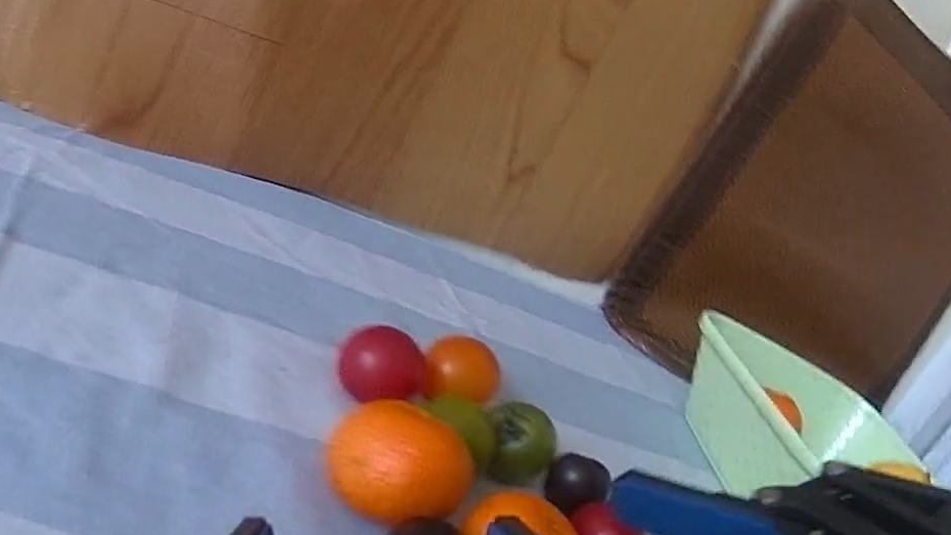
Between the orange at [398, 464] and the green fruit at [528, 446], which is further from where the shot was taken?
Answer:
the green fruit
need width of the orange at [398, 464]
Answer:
4.0 centimetres
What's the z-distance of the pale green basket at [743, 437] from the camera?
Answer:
33.6 centimetres
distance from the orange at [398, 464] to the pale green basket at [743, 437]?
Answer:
21.6 centimetres
